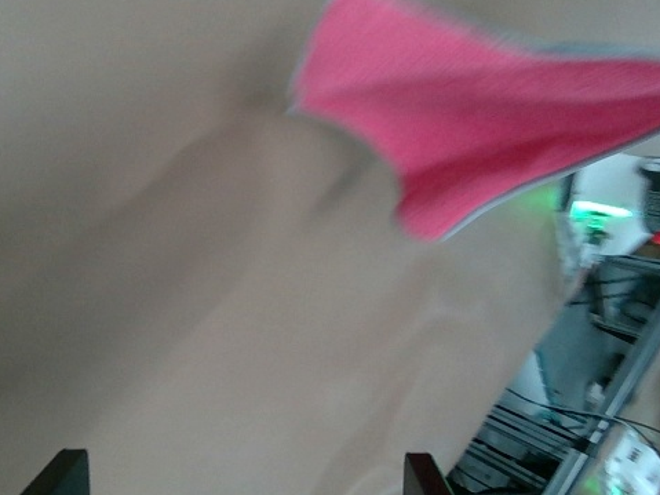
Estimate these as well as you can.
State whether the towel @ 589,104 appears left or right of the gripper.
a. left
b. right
b

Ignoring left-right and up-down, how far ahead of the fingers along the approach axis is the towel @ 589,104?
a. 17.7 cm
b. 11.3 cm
a

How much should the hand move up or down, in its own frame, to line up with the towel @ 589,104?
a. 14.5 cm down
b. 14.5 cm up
b

